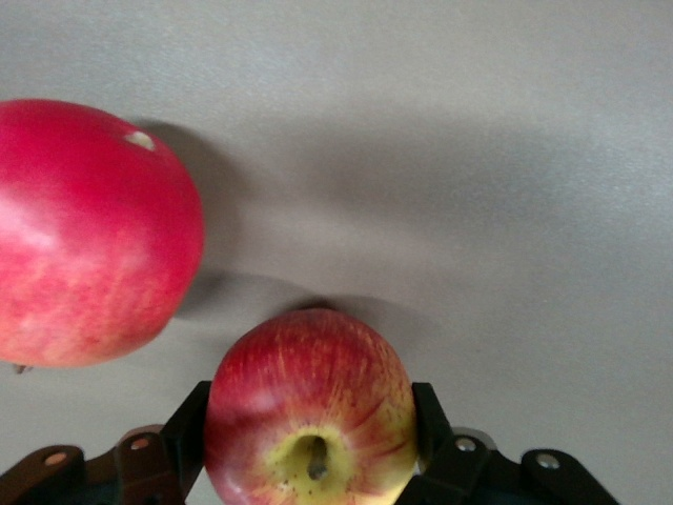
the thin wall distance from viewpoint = Thin wall not found.
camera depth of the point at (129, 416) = 19.4 cm.
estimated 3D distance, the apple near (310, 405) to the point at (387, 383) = 2.5 cm.
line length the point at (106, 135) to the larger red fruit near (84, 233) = 2.7 cm.
